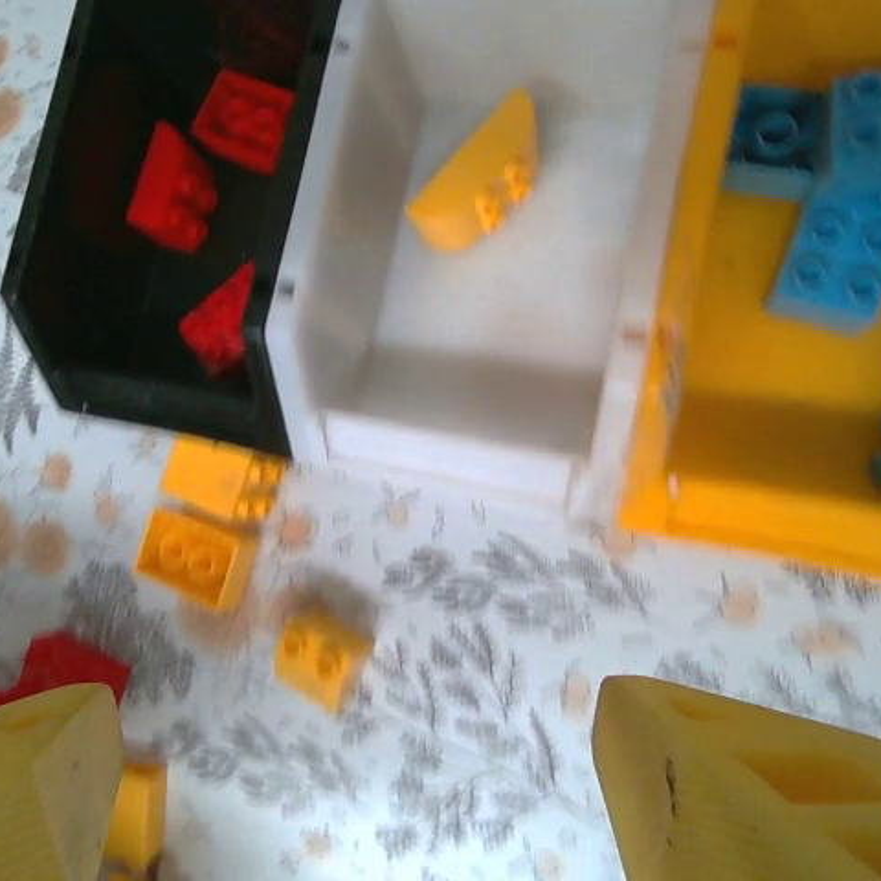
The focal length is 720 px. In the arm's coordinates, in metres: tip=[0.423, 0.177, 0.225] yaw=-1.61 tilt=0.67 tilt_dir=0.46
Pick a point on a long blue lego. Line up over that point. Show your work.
Long blue lego: at (843, 261)
Spot straight below the gripper: (536, 592)
Gap right in the picture ≈ 0.110 m
Gap up in the picture ≈ 0.111 m
Picture right, in the arm's axes = (cos(yaw), sin(yaw)) = (cos(-1.61), sin(-1.61)) = (-0.039, -0.999)
Picture up, in the arm's axes = (-sin(yaw), cos(yaw)) = (0.999, -0.039)
Move = gap right × picture right + gap up × picture up = 0.110 × (-0.039, -0.999) + 0.111 × (0.999, -0.039) = (0.107, -0.114) m
New position = tip + move = (0.423, 0.177) + (0.107, -0.114) = (0.530, 0.063) m
Distance to move = √(0.107² + (-0.114)²) = 0.156 m
Lined up already (within 0.02 m)? 0.156 ≥ 0.02, so no
